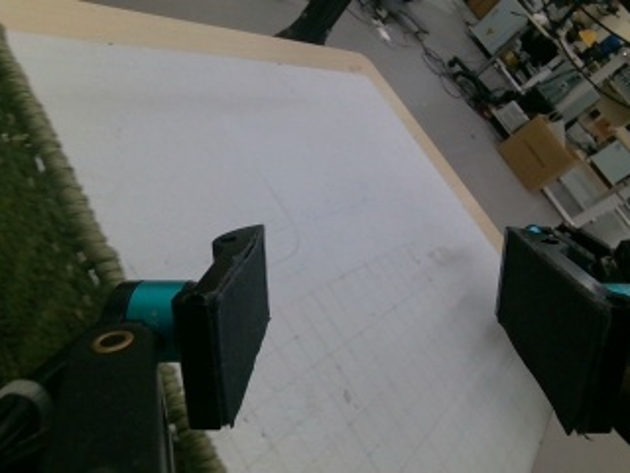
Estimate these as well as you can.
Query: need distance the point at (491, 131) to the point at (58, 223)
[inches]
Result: 146.4 inches
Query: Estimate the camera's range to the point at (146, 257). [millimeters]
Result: 277 millimeters
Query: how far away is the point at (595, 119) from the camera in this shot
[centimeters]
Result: 396.0 centimeters
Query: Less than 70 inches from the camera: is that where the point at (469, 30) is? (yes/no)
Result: no
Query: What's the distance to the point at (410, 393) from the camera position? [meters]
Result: 0.349 meters
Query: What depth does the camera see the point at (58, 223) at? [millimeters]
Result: 142 millimeters
